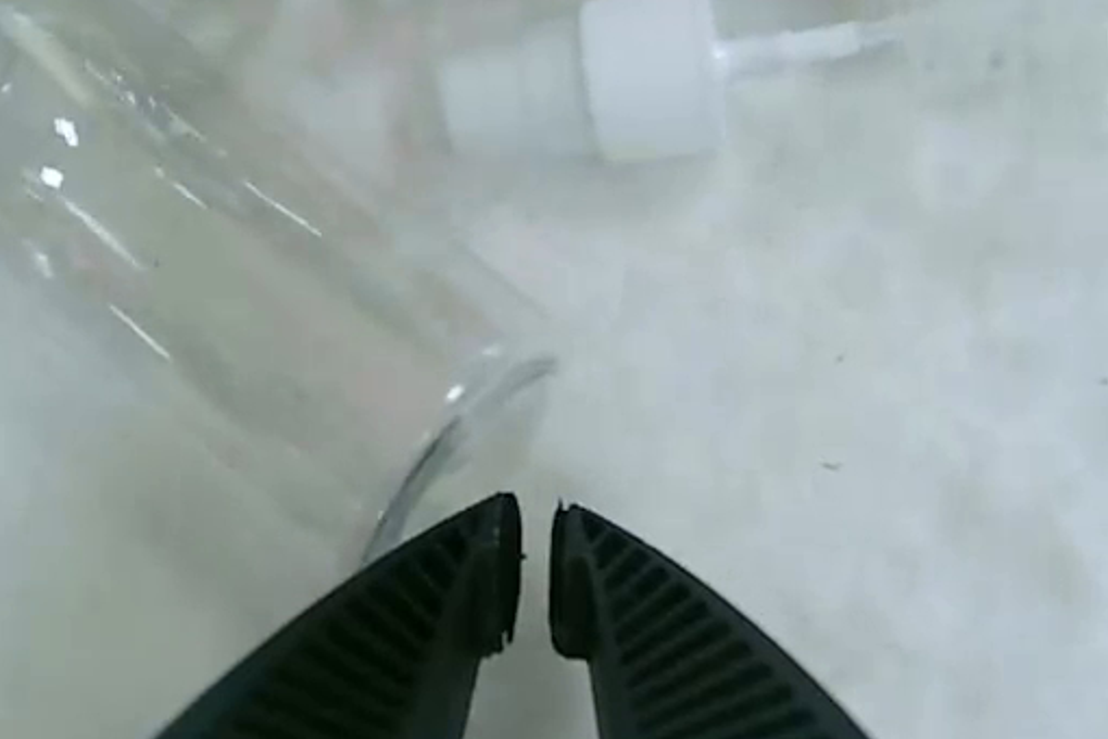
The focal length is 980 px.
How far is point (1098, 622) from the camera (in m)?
0.128
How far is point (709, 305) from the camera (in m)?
0.138
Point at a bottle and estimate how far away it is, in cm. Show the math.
Pixel: (357, 370)
Endpoints: (90, 333), (259, 129)
Apparent size = √((259 − 90)² + (333 − 129)²) = 265 px
True size ≈ 4.1 cm
Depth = focal length × true size ÷ apparent size = 980 × 4.1 ÷ 265 = 15.2 cm
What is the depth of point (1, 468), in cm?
15.2
